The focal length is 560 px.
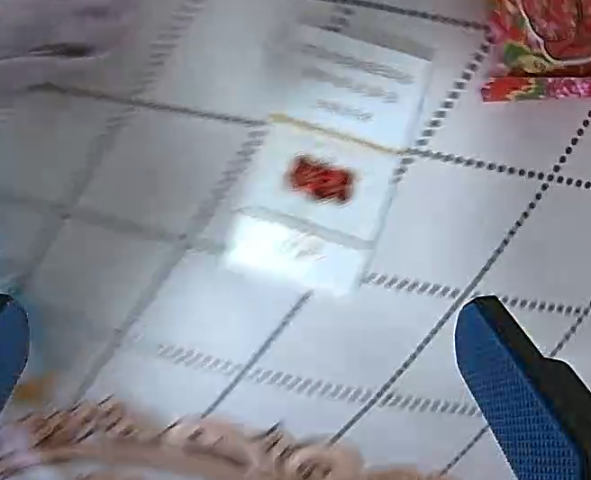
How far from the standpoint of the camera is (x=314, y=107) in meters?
0.227

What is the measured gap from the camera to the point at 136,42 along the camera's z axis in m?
0.228

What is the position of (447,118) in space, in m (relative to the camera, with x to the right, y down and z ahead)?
(0.064, -0.049, 0.223)

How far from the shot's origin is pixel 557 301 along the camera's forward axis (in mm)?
237

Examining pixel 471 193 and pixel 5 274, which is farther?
pixel 5 274

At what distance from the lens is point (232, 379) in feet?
0.858

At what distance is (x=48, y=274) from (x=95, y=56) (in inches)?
4.37

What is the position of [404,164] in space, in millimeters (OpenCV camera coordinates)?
(46, -31, 229)

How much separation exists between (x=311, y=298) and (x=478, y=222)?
0.264ft

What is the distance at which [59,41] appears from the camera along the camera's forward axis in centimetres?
23.1

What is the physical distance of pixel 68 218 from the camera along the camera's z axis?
0.251m

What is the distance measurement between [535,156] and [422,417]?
13.2 centimetres

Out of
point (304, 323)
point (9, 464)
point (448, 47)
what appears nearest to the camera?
point (448, 47)

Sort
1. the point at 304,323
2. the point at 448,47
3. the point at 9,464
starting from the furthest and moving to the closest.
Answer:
1. the point at 9,464
2. the point at 304,323
3. the point at 448,47

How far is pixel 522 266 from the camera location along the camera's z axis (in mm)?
235

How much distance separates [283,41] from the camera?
0.728 ft

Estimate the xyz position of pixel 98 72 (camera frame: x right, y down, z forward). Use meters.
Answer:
(-0.089, -0.075, 0.233)

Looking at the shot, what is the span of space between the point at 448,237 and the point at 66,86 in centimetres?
18.7

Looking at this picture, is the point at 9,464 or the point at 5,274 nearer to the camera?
the point at 5,274

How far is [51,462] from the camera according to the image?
29.0cm

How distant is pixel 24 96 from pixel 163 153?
0.078m

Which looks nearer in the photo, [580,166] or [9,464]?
[580,166]

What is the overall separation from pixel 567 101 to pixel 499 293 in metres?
0.089
